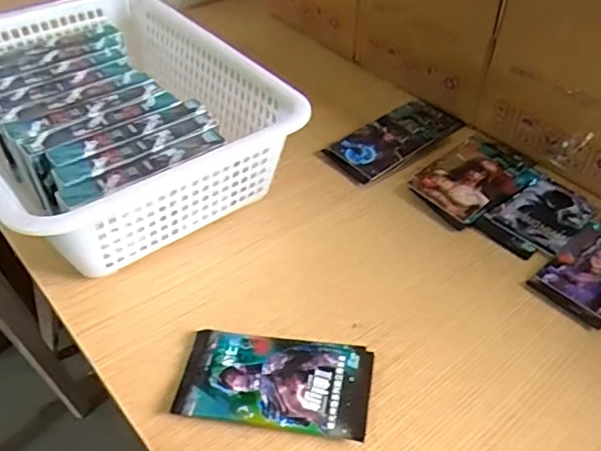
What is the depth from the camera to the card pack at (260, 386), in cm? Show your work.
Edge pixels: (183, 371), (370, 396)
Physical span across the view ≈ 14.2 cm
Span in pixels = √((370 − 183)² + (396 − 371)²) = 189 px
Focal length ≈ 550 px
Depth = focal length × physical span ÷ span in pixels = 550 × 14.2 ÷ 189 = 41.3 cm
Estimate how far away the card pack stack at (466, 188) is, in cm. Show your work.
Edge pixels: (431, 207), (513, 151)
Physical span across the view ≈ 10.6 cm
Span in pixels = √((513 − 431)² + (207 − 151)²) = 99 px
Depth = focal length × physical span ÷ span in pixels = 550 × 10.6 ÷ 99 = 58.9 cm
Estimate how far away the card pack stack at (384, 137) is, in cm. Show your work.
Edge pixels: (341, 169), (444, 111)
Physical span across the view ≈ 13.6 cm
Span in pixels = √((444 − 341)² + (169 − 111)²) = 118 px
Depth = focal length × physical span ÷ span in pixels = 550 × 13.6 ÷ 118 = 63.4 cm
